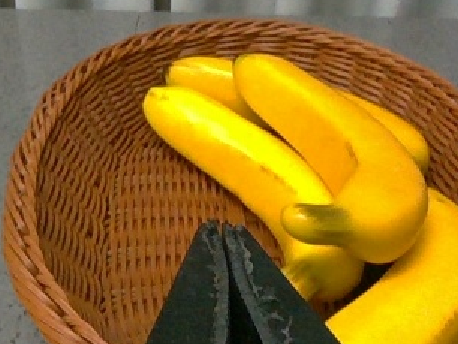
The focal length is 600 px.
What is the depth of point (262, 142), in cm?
34.7
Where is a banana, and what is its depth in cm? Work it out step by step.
Pixel: (252, 163)
Opposite edges: (240, 199), (293, 151)
Size in pixels = sqrt((293 - 240)^2 + (199 - 151)^2) = 72 px
True size: about 4.1 cm
Depth = focal length * true size / size in pixels = 600 * 4.1 / 72 = 34.2 cm
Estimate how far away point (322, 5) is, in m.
0.677
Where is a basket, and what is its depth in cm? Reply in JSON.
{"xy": [107, 205], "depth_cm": 35.6}
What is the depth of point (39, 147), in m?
0.315
